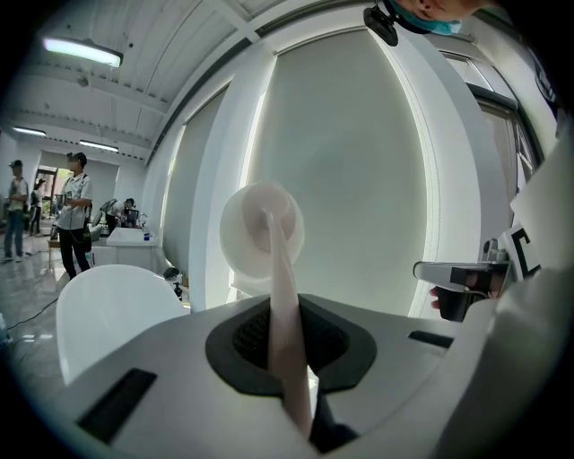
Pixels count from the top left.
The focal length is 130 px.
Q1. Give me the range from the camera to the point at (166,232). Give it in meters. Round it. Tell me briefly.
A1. Close to 1.5 metres.

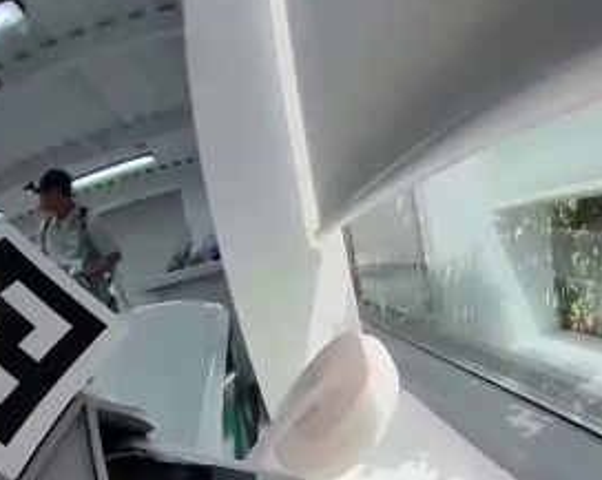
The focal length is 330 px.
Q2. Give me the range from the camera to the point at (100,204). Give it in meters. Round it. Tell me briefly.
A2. Close to 5.2 metres.

